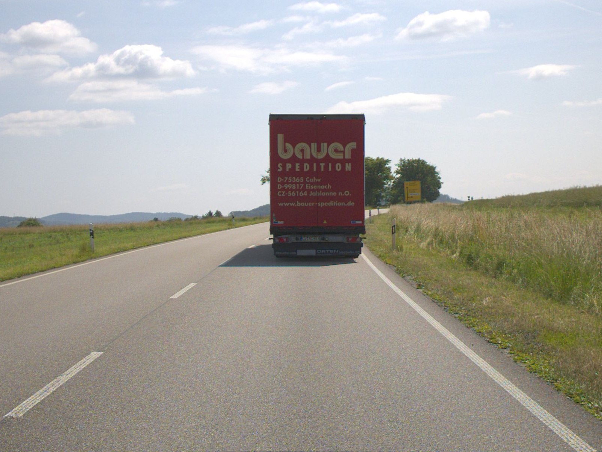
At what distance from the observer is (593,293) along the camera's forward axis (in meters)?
19.2

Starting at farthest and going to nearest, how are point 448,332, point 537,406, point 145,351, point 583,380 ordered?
point 448,332
point 145,351
point 583,380
point 537,406

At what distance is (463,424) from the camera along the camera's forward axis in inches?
360

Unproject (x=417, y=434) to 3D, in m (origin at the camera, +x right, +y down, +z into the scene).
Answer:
(0.79, 1.41, 8.78)

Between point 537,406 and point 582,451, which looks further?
point 537,406

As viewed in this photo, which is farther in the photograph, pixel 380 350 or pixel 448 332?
pixel 448 332

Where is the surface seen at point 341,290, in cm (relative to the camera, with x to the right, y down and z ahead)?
(72, 117, 2339)

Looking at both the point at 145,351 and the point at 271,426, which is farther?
the point at 145,351

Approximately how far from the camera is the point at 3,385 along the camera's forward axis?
11.1 m

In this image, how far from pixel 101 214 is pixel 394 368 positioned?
94.8 feet

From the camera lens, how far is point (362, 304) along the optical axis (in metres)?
20.1

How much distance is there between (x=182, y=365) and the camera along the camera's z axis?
12423 mm

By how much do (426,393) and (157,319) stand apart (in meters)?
7.37

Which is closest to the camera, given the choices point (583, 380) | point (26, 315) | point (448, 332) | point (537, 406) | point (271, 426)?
point (271, 426)

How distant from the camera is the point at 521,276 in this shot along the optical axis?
25.1m

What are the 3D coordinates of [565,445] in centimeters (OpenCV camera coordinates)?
(171, 141, 835)

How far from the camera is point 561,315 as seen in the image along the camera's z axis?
17.3 m

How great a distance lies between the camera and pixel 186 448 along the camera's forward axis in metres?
8.18

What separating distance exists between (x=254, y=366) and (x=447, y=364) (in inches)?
74.6

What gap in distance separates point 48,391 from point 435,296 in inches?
487

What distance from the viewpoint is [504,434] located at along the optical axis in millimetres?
8734

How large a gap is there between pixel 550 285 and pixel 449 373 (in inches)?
423

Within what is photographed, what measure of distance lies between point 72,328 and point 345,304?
5156mm
